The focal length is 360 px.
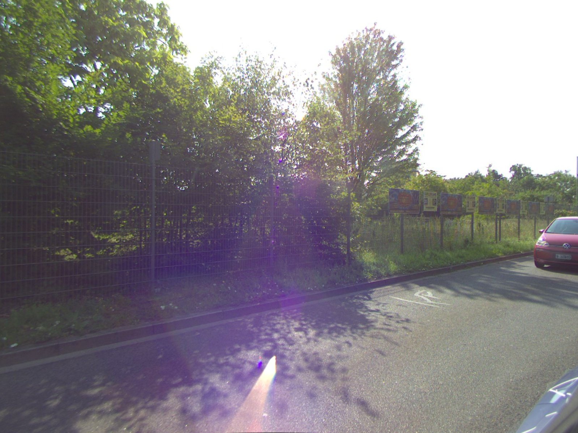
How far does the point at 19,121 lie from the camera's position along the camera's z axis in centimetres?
490

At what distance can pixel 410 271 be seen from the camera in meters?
8.45

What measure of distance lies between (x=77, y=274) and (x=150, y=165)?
2.31m

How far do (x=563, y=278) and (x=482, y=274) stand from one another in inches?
64.4

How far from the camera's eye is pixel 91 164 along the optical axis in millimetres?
6234

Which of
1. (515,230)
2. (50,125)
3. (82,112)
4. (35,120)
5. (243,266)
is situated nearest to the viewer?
(35,120)

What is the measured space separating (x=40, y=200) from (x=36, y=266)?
3.10ft

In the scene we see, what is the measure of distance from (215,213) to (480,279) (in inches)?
241

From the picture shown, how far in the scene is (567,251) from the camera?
1000 centimetres

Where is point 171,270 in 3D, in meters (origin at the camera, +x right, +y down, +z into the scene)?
(-2.33, 1.03, 6.97)

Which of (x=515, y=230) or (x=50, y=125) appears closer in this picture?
(x=50, y=125)

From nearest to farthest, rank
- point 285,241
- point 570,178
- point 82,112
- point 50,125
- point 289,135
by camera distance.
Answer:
point 50,125 → point 82,112 → point 285,241 → point 289,135 → point 570,178

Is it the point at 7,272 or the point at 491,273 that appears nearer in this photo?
the point at 7,272

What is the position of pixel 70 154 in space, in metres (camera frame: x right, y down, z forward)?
(-3.45, -0.94, 5.51)

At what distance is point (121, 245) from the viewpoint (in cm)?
884

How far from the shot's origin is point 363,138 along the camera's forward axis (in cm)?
2091

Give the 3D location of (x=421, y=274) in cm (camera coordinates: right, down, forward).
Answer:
(310, 131, 860)

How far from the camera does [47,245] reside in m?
4.75

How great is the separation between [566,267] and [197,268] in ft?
32.7

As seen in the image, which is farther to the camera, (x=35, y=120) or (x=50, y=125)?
(x=50, y=125)

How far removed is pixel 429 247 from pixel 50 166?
35.0 ft

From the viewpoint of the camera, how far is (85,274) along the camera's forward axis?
212 inches

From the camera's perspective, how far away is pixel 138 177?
6.76m
